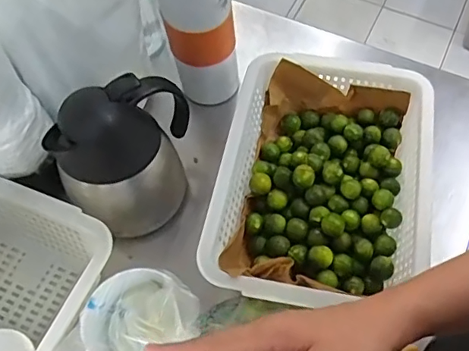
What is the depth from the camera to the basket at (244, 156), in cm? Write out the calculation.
Opposite edges: (311, 54), (311, 307)
True span across the view: about 30.0 cm
Span in pixels = 307 - 54 = 253 px
Focal length: about 500 px
Depth = focal length * true span / span in pixels = 500 * 30.0 / 253 = 59.3 cm
